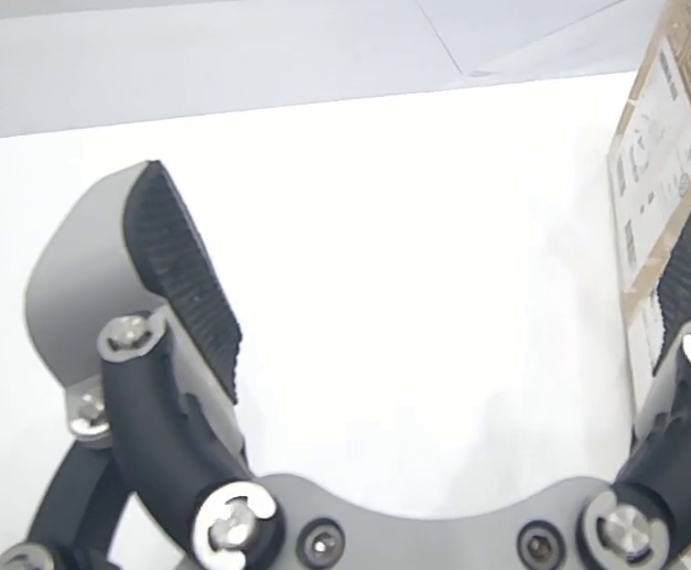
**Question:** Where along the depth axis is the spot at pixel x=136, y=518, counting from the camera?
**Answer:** about 228 mm

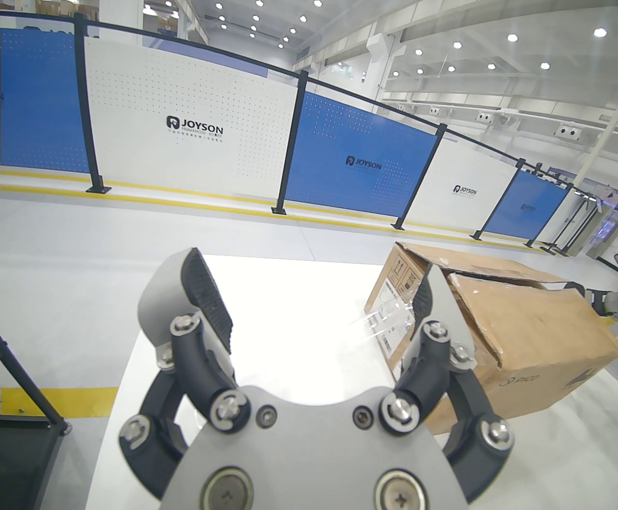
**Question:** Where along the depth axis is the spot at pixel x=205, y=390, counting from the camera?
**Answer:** about 66 mm

